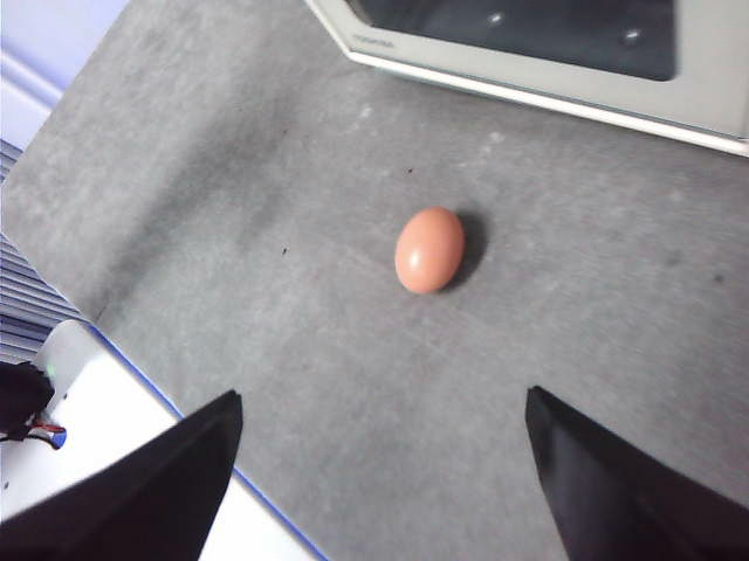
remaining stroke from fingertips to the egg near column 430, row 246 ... 21 cm.
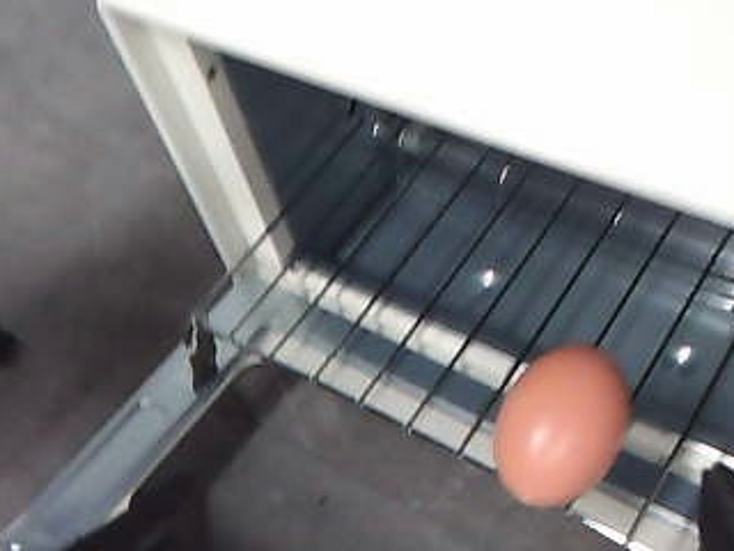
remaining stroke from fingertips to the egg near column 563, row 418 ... 20 cm.
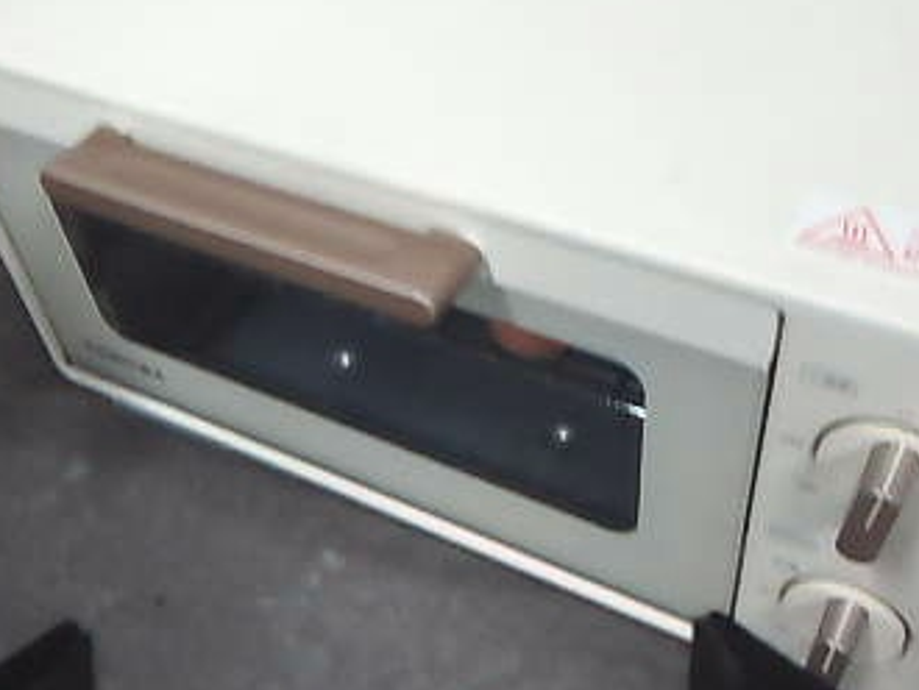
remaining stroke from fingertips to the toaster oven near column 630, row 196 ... 21 cm.
